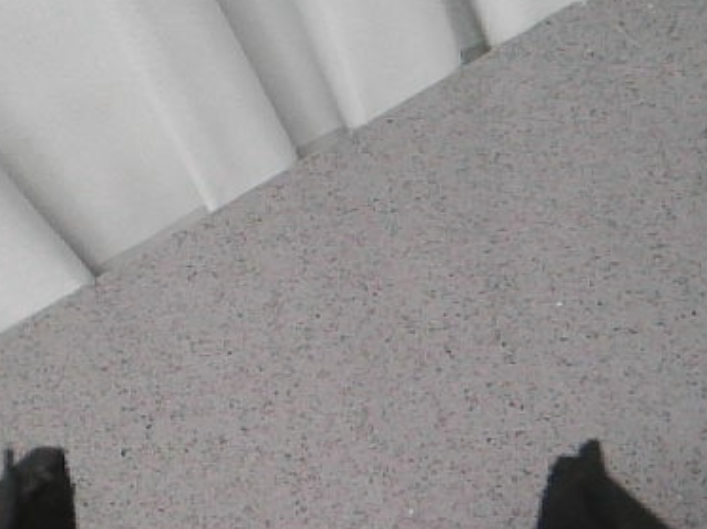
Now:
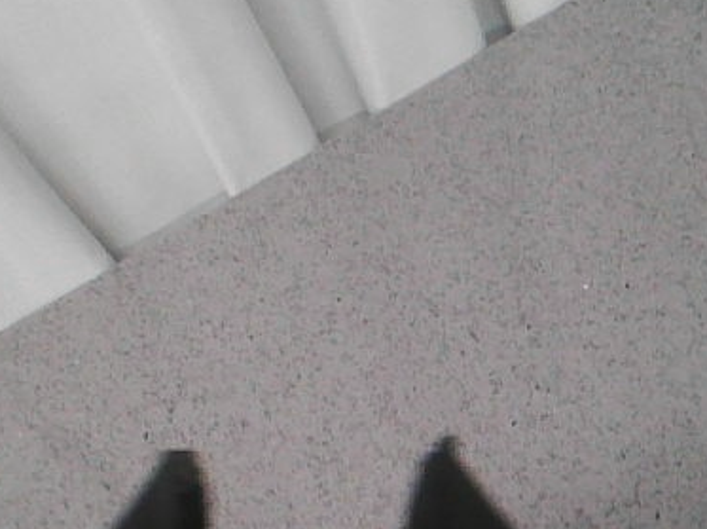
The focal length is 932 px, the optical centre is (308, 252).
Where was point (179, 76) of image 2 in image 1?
[158, 94]
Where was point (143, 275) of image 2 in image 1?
[121, 290]
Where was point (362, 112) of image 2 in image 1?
[341, 129]
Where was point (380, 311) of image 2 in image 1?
[357, 328]
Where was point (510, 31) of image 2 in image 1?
[487, 49]
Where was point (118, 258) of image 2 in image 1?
[97, 273]
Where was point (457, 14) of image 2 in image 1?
[434, 32]
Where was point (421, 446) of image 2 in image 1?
[397, 463]
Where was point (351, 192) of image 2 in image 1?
[329, 208]
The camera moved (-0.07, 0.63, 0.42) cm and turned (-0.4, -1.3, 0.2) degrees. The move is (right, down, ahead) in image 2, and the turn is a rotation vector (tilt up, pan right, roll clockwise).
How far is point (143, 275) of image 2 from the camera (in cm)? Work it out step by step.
In image 1: (121, 290)
Lens distortion: small
With the camera's turn undone = (121, 290) rotated by (0.4, 1.3, -0.2) degrees = (143, 284)
Shift in y = 284 - 275 = 9 px, too small to triangulate
Estimated depth ≈ 59.6 cm
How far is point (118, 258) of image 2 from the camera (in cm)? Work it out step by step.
In image 1: (97, 273)
Lens distortion: small
With the camera's turn undone = (97, 273) rotated by (0.4, 1.3, -0.2) degrees = (119, 267)
Shift in y = 267 - 258 = 9 px, too small to triangulate
Estimated depth ≈ 61.8 cm
